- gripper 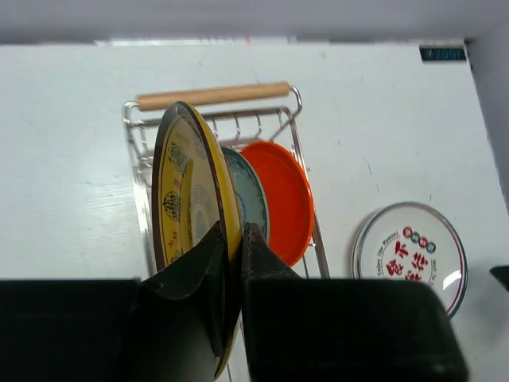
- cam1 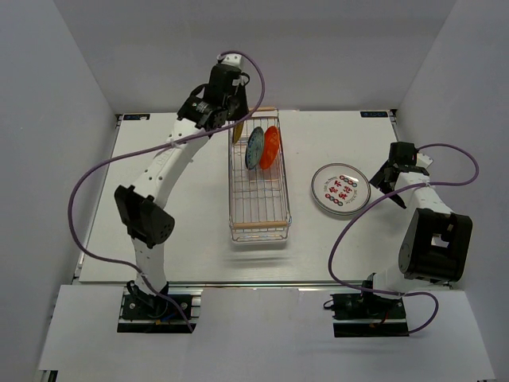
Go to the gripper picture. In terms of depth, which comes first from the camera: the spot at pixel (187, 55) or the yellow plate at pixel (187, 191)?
the yellow plate at pixel (187, 191)
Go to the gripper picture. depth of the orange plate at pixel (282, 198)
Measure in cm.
about 34.0 cm
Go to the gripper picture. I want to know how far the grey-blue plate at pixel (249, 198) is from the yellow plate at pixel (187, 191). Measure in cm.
about 9.8 cm
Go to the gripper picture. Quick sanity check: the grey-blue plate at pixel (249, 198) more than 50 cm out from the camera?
no
